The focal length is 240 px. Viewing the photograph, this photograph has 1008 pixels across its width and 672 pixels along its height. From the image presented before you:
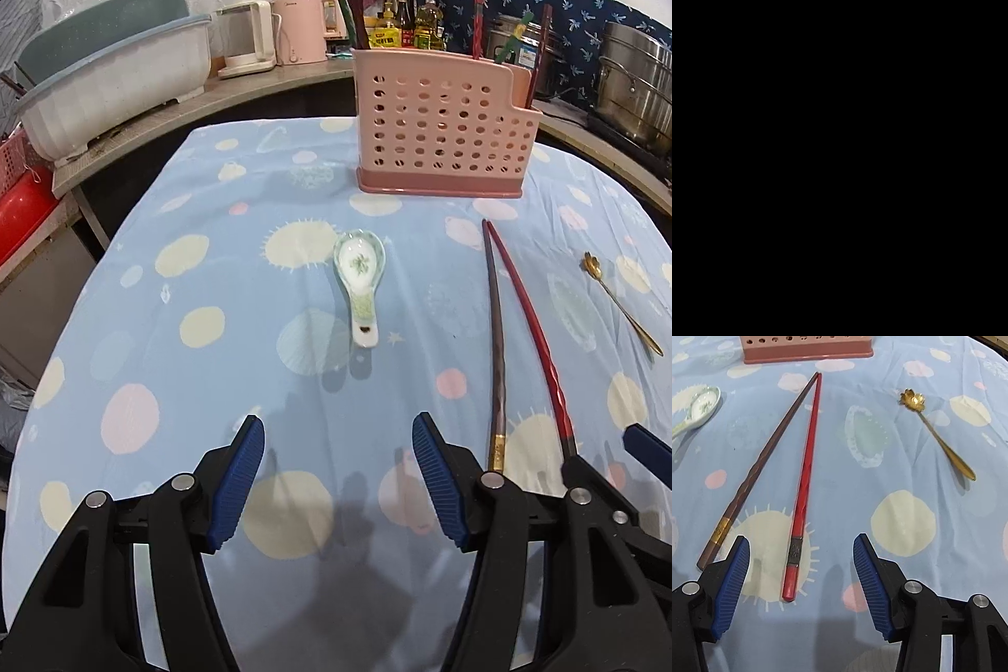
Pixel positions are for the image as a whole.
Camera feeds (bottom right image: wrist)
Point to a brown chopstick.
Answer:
(757, 468)

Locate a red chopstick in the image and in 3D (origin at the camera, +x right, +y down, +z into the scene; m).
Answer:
(805,488), at (-0.024, -0.011, 0.169)

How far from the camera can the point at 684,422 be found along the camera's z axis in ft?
0.629

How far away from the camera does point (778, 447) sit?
0.191 m

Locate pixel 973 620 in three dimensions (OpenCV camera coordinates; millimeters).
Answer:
(47, 40, 66)

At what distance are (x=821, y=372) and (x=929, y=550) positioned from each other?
227 millimetres

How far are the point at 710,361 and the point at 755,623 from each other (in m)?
0.369

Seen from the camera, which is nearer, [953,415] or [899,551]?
[899,551]

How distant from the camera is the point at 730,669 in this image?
103 millimetres

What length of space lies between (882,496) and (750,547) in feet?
0.314

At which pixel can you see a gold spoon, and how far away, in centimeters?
(936, 430), 20.4 centimeters

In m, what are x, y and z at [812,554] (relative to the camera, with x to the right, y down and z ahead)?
(-0.016, 0.031, 0.147)

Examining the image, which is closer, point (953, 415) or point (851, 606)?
point (851, 606)

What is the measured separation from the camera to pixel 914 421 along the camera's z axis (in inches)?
8.23

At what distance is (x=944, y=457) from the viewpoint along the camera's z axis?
0.612 ft

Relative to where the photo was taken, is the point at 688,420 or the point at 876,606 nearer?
the point at 876,606

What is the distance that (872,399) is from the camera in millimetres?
227

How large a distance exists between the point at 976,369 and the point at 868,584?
34.5 cm

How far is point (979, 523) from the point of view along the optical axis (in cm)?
15.8

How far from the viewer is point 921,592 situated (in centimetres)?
8.0
